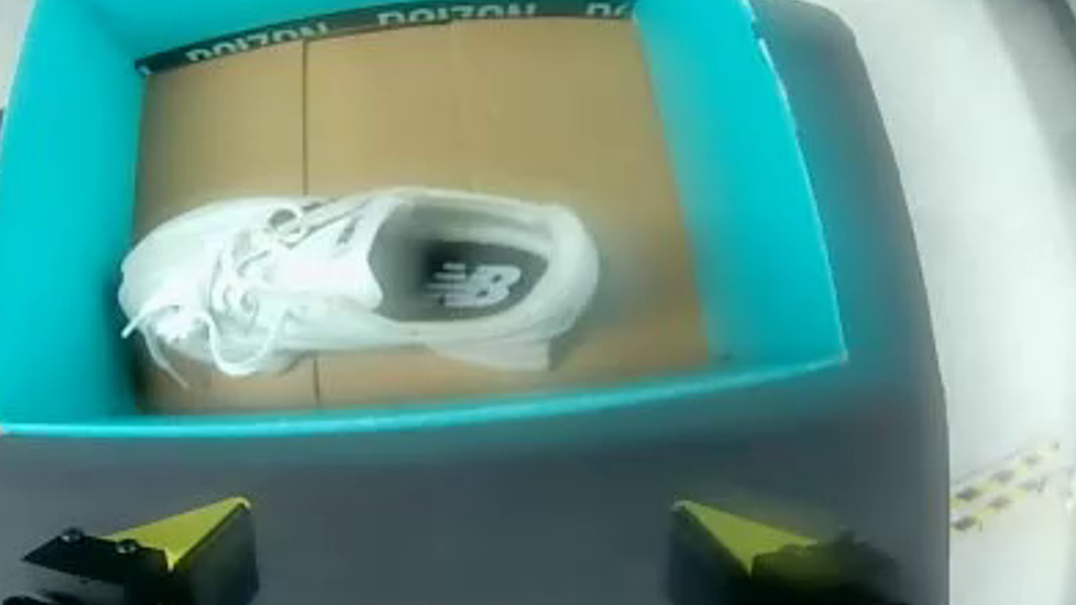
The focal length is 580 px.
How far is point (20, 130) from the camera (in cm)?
24.6
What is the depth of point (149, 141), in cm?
38.6
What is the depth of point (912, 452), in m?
0.35
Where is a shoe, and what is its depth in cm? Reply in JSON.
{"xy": [246, 287], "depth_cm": 27.8}
